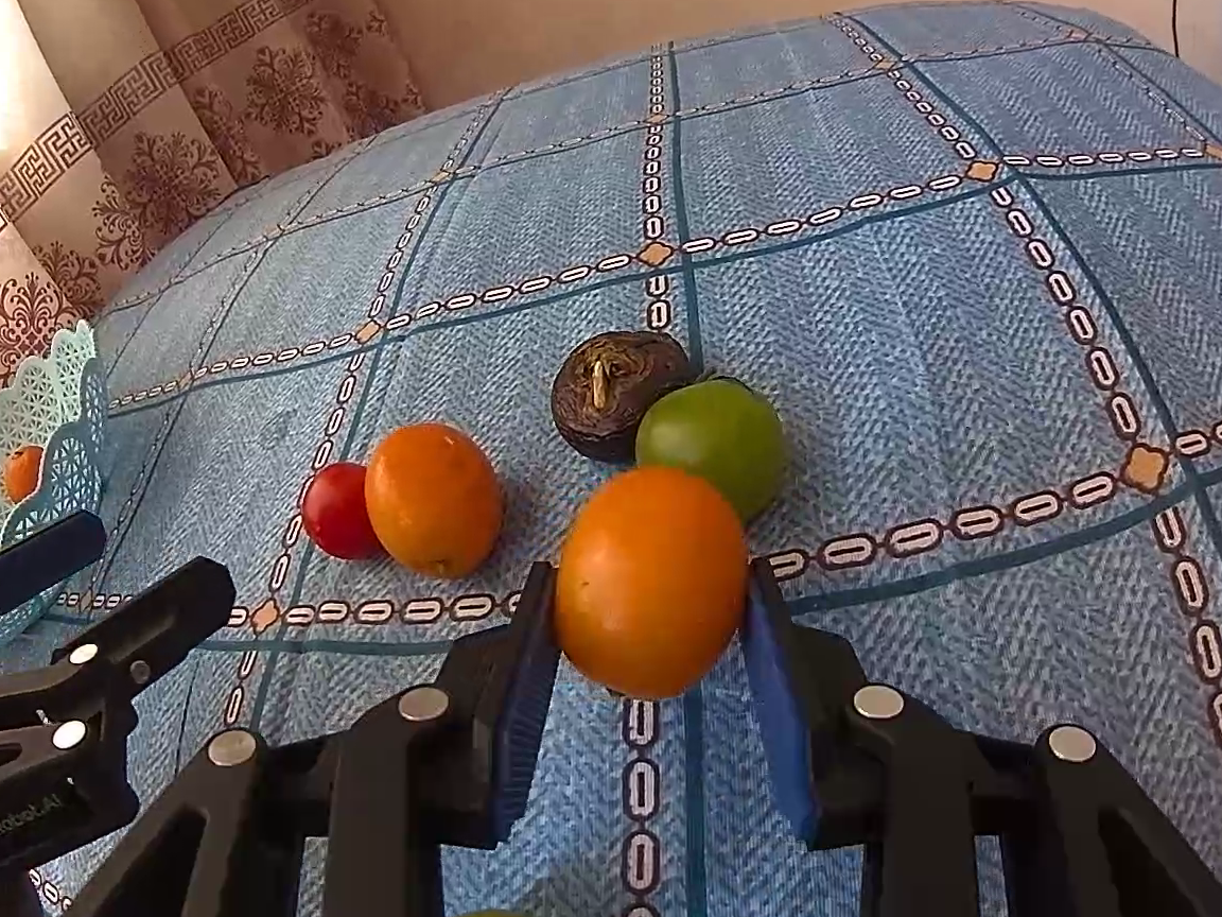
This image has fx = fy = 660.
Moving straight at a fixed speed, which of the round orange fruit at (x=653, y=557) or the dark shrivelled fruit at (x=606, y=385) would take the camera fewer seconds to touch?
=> the round orange fruit
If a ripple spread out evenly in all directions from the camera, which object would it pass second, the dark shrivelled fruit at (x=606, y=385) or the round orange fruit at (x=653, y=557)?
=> the dark shrivelled fruit
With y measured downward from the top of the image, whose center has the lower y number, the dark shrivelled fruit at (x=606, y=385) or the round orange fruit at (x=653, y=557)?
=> the dark shrivelled fruit
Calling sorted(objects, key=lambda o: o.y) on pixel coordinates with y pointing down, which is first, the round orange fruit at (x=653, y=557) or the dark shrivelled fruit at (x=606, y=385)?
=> the dark shrivelled fruit
